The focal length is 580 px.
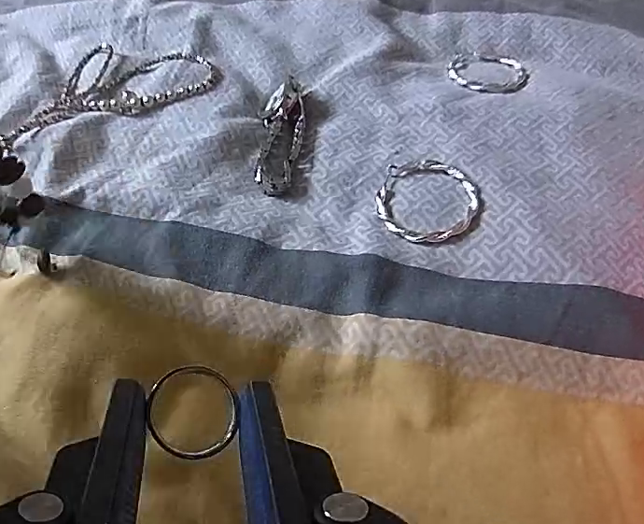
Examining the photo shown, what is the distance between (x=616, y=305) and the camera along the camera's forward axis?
0.177m

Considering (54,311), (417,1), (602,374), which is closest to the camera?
(602,374)

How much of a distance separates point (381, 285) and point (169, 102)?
0.482 feet

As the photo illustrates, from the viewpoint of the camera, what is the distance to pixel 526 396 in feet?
0.532

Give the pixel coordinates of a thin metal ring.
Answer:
[194, 411]

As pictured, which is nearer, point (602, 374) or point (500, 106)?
point (602, 374)

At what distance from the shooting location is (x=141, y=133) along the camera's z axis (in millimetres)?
252

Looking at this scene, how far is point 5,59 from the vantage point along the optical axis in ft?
1.016

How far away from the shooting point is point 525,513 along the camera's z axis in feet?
0.459

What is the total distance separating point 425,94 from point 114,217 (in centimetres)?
15.0

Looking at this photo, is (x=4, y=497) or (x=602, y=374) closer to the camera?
(x=4, y=497)

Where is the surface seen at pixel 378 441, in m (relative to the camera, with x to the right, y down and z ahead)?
(0.017, 0.050, 0.158)

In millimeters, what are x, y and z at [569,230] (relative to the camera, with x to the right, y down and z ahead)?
(92, -11, 198)

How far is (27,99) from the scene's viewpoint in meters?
0.274

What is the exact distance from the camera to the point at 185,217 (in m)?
0.215

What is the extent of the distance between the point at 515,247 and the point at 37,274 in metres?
0.177

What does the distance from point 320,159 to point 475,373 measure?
0.111 metres

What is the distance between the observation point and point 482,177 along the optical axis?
22.0 centimetres
